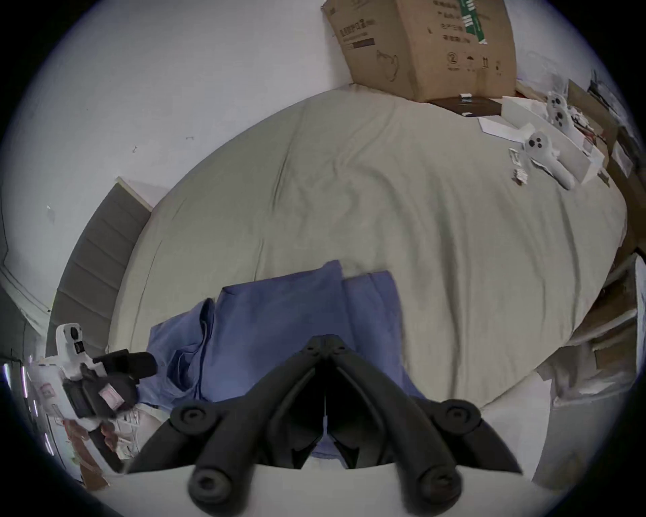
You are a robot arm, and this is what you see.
Operator: Let me know whether the surface at [280, 191] is farther from the camera than 20 centimetres. Return a boolean.
Robot: True
Operator: I want to know how far the surface at [382, 365] is from the camera.
Robot: 14.5 centimetres
Operator: How far is the surface at [196, 199] from where the picture was taken?
Robot: 52.1 centimetres
Operator: Determine the additional camera distance of the surface at [274, 250] over the surface at [406, 248].
Robot: 6.8 centimetres
Operator: The surface at [375, 295] is how far from the camera?
Robot: 17.5 centimetres
Operator: depth from camera for the surface at [164, 264]
Robot: 40.2 centimetres
